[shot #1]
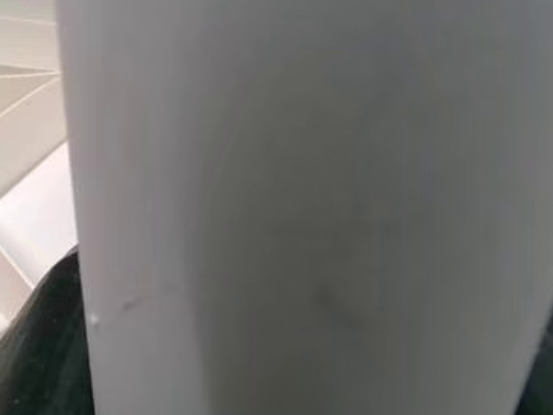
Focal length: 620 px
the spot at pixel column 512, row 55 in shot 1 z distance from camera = 4.9 cm.
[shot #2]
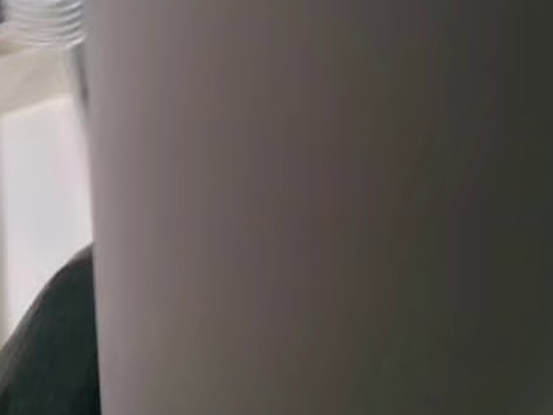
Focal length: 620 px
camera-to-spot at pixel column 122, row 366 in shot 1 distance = 5.5 cm.
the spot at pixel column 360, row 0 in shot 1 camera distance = 4.5 cm.
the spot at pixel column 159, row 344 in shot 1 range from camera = 5.3 cm.
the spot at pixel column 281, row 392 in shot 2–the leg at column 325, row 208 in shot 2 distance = 2.1 cm.
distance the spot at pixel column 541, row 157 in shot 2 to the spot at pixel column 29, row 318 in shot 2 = 5.6 cm.
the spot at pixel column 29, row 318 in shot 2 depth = 7.1 cm.
